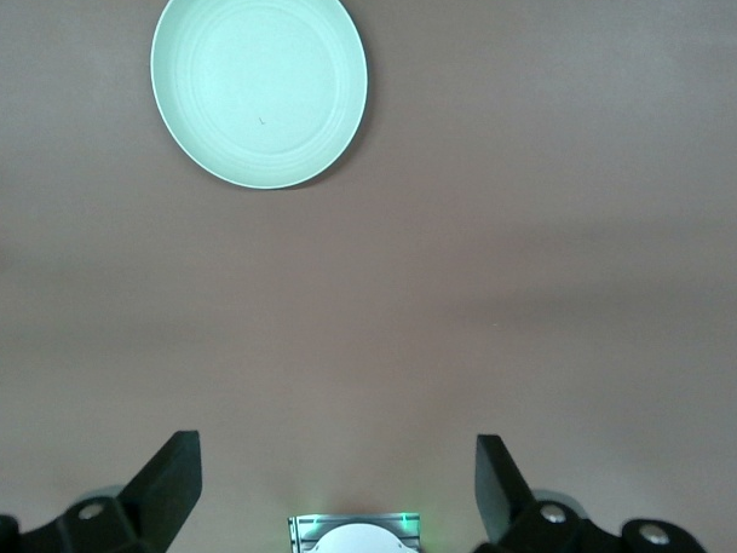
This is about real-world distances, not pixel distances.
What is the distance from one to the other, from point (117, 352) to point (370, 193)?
0.388 m

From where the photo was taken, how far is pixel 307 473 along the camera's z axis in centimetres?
66.2

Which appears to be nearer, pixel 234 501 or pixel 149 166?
pixel 149 166

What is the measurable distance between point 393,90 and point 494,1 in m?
0.135

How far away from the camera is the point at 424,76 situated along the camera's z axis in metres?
0.502

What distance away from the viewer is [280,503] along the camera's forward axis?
2.226 ft

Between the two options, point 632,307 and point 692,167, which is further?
point 632,307

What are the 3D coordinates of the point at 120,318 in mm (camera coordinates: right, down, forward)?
(-314, 54, 594)

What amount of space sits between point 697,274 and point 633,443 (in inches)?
9.83

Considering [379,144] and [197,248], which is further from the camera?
[197,248]

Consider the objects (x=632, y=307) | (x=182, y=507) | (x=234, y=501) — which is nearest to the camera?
(x=182, y=507)

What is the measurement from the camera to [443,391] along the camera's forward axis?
620 millimetres

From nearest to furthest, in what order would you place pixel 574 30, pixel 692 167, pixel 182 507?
pixel 182 507 → pixel 574 30 → pixel 692 167

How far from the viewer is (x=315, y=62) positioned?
0.496 metres

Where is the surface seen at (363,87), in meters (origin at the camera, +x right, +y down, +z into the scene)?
(-0.005, -0.199, 0.491)

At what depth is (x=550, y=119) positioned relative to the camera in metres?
0.513

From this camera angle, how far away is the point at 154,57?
0.479 meters

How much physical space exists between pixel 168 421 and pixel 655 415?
0.662 metres

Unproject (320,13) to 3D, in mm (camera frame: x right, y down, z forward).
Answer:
(-50, -271, 479)

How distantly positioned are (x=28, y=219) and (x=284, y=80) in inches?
13.83

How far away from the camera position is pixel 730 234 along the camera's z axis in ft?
1.807

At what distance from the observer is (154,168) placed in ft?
1.763

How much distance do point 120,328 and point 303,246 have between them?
0.262 m
